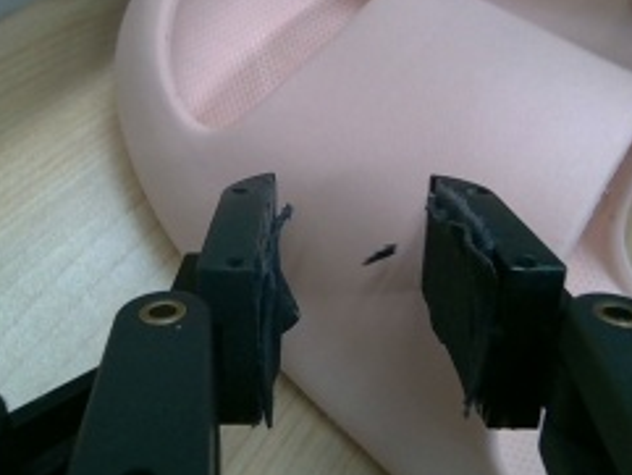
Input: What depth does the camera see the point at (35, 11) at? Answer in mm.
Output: 174
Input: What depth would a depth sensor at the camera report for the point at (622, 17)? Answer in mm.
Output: 229
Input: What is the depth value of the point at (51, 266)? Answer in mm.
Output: 148
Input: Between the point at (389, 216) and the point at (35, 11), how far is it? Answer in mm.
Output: 140
